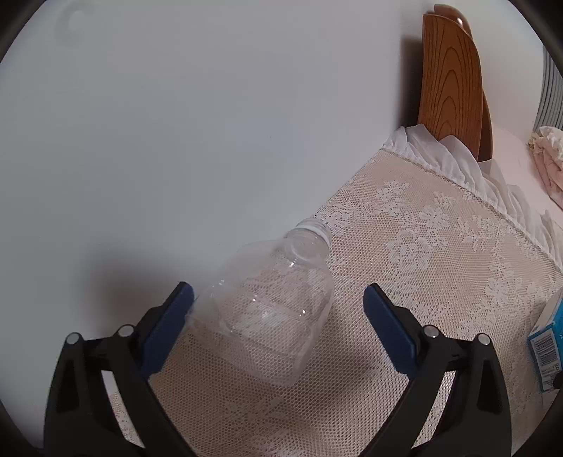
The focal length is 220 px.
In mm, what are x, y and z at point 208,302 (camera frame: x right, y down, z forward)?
(-47, 51, 139)

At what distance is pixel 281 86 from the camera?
105 millimetres

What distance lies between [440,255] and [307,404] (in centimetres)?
15.1

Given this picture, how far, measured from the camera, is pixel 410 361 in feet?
0.183

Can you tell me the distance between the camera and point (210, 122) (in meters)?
0.091

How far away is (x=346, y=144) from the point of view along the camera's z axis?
177 mm

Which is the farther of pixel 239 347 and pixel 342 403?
pixel 239 347

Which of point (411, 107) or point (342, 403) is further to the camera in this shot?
point (411, 107)

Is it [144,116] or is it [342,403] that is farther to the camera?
[342,403]

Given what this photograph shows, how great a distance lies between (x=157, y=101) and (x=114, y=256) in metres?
0.075

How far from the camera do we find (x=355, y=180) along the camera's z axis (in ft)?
0.690

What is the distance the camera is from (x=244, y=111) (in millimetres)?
100

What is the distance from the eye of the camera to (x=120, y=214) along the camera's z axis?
8.0cm

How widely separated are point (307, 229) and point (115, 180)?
0.134 meters

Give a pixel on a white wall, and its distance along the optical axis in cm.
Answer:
(211,123), 9.1 cm

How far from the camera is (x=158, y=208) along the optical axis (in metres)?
0.093

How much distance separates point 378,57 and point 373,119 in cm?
7.1

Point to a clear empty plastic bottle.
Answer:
[271,302]

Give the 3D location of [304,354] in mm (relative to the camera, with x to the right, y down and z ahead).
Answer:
(17, 81, 122)
